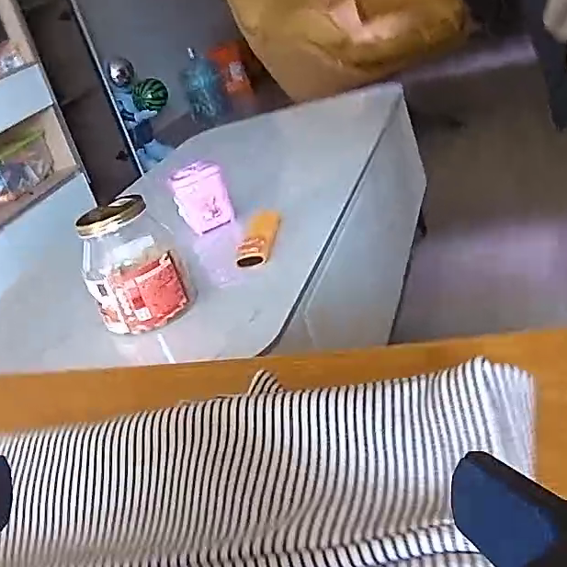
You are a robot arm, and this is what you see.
(1) Find the distance between the pink container at pixel column 201, row 197 and the jar at pixel column 135, row 279.
Options: 11 in | 19 in
Solution: 11 in
(2) With the gripper opened to 3.5 in, will the jar at pixel column 135, row 279 fit between the fingers?
Options: Yes | No
Solution: No
